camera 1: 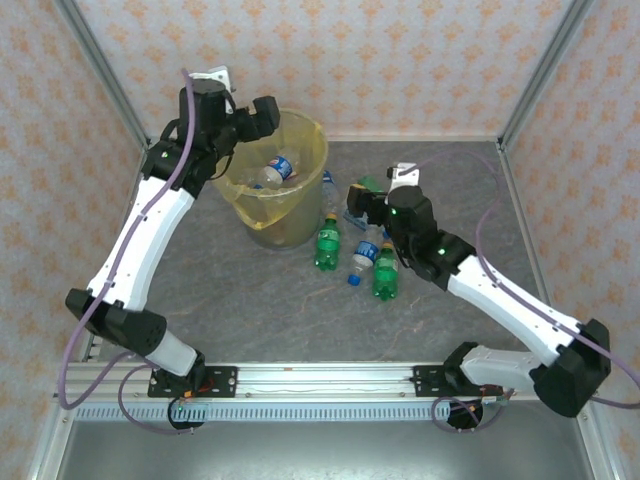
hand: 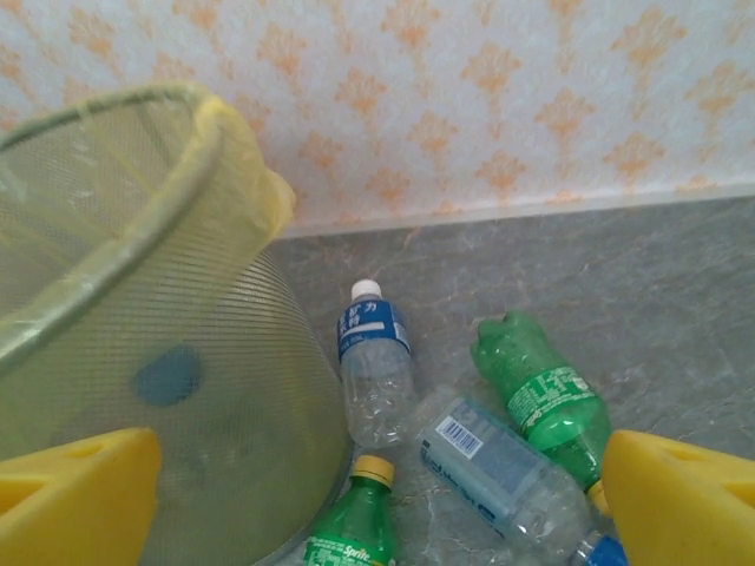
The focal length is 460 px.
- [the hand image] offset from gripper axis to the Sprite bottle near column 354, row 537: Left: 0.018 m and down: 0.205 m
